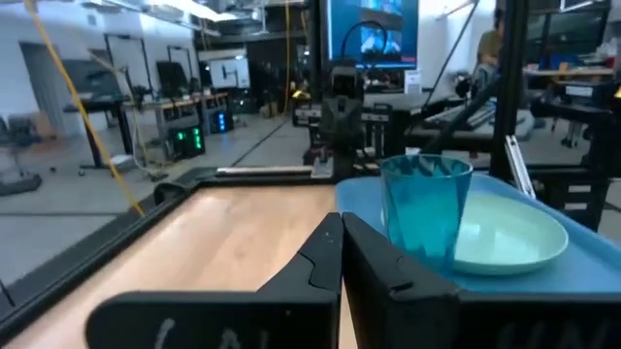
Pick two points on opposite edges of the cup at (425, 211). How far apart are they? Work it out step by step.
Physical span ≈ 7.6 cm
Opposite edges: (383, 202), (460, 219)
Apparent span = sqrt((460 - 383)^2 + (219 - 202)^2) = 79 px
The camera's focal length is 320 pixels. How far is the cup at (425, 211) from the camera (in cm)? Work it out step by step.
Distance = focal length * physical span / apparent span = 320 * 7.6 / 79 = 30.8 cm
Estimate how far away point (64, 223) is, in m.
2.54
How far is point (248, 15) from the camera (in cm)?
521.9
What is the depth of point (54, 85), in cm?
435.9
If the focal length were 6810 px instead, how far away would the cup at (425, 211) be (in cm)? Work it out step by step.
Distance = focal length * physical span / apparent span = 6810 * 7.6 / 79 = 655.1 cm
